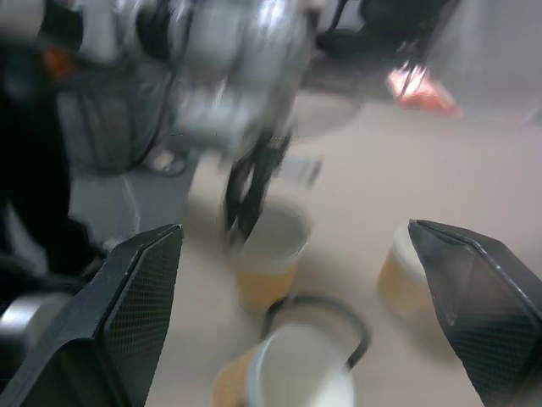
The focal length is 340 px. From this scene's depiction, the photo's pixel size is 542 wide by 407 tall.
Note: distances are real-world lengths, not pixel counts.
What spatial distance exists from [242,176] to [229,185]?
1.6 cm

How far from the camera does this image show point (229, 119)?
0.242 m

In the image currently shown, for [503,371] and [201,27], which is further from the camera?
[201,27]

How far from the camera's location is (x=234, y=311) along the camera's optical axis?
1.042 ft

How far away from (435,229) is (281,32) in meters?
0.185

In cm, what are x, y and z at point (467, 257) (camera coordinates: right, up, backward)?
(4.5, -1.2, -7.4)

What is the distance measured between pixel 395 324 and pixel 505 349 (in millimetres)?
286

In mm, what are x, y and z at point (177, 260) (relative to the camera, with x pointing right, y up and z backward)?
(-26, -17, -96)

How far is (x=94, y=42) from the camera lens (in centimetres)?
29.5

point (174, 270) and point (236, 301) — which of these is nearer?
point (174, 270)

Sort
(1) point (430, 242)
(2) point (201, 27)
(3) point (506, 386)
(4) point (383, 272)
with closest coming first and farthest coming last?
(3) point (506, 386) → (1) point (430, 242) → (2) point (201, 27) → (4) point (383, 272)

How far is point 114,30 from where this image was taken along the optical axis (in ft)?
0.953

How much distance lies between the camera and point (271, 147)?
0.844 feet

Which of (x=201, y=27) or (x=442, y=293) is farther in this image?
(x=201, y=27)

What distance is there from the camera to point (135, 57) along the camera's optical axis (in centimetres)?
29.6

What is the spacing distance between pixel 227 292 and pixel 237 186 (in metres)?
0.117

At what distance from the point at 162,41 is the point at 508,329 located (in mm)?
294

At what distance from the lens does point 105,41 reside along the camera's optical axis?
0.968 ft

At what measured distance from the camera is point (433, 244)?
8.9 cm

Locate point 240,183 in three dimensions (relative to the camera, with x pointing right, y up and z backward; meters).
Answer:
(-0.021, 0.016, -0.271)

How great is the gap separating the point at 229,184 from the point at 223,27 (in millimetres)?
118

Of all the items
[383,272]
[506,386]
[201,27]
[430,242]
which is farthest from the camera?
[383,272]

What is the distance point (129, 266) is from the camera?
0.069 metres
